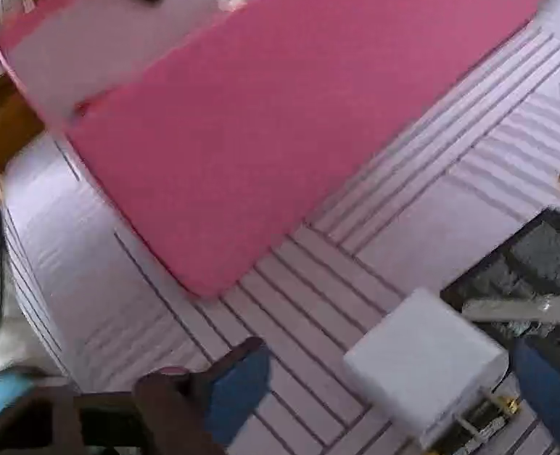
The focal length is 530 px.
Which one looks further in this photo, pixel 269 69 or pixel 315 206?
pixel 315 206

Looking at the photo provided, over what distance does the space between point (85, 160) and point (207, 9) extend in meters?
0.254

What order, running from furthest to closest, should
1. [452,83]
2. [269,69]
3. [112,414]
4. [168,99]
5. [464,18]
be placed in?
[452,83], [464,18], [269,69], [168,99], [112,414]

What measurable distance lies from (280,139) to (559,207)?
12.5 cm

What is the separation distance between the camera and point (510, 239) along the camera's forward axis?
8.12 inches

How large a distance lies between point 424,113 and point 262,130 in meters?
0.110

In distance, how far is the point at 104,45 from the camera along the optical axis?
1.137ft

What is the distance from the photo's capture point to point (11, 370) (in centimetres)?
66.4

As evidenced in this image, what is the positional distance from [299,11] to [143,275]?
0.515 feet

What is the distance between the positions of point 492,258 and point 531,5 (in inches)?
7.62

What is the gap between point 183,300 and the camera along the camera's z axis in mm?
257

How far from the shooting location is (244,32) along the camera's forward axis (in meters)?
0.187

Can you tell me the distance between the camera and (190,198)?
0.209 metres

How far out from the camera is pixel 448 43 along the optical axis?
0.851ft

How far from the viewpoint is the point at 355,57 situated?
0.737 ft

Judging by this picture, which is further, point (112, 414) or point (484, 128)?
point (484, 128)

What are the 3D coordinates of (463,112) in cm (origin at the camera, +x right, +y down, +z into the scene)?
(9.7, -6.2, 27.2)

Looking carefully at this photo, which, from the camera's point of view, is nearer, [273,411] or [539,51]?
[273,411]

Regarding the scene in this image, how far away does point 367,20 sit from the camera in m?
0.217

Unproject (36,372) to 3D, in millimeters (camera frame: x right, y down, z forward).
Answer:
(-346, 196, 681)

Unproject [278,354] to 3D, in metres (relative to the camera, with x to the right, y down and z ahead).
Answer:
(-0.002, 0.052, 0.219)

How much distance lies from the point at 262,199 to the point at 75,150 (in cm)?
9.0

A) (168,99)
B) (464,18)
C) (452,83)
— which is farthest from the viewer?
(452,83)
